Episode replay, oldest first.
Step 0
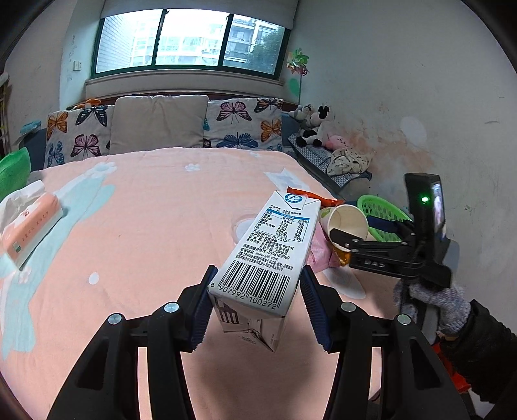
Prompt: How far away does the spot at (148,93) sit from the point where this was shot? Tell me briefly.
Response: Close to 1.282 m.

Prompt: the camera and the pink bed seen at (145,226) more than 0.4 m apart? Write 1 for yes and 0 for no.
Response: 0

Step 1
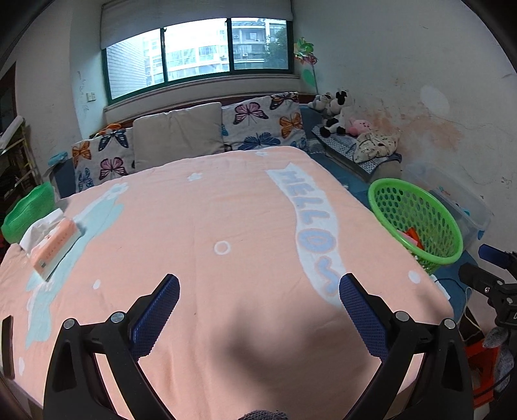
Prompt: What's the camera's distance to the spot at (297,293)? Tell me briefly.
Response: 0.228 m.

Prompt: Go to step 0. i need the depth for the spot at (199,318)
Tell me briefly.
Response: Its depth is about 0.076 m.

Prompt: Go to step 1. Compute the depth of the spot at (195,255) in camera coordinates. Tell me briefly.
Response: That's 0.283 m.

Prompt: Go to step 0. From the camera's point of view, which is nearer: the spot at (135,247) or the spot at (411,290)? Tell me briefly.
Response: The spot at (411,290) is nearer.

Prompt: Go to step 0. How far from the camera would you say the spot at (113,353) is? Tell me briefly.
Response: The spot at (113,353) sits about 0.043 m away.

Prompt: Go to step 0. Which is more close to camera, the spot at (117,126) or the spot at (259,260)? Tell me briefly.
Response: I'd say the spot at (259,260).

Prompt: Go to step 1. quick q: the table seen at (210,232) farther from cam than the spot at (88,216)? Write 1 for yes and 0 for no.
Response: 0

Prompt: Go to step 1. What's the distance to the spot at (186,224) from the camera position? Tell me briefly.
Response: 0.341 m from the camera.

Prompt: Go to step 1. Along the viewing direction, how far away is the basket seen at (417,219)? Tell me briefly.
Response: Roughly 0.424 m.

